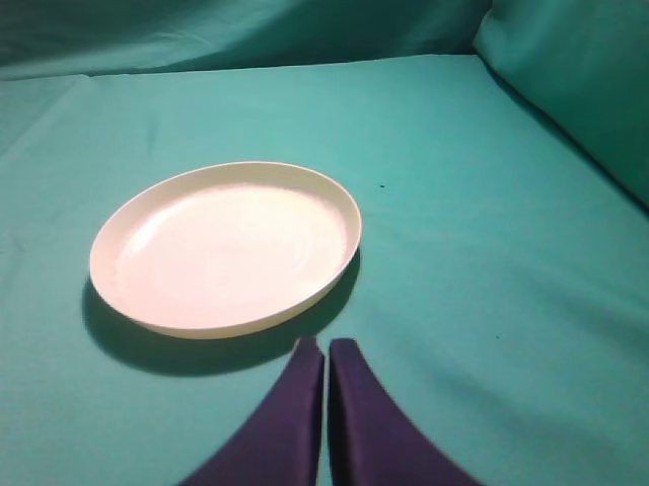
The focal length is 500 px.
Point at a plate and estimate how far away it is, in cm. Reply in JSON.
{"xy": [225, 244], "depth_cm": 35.3}
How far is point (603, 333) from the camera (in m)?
0.279
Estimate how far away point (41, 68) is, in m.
0.620
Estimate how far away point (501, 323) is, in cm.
28.9
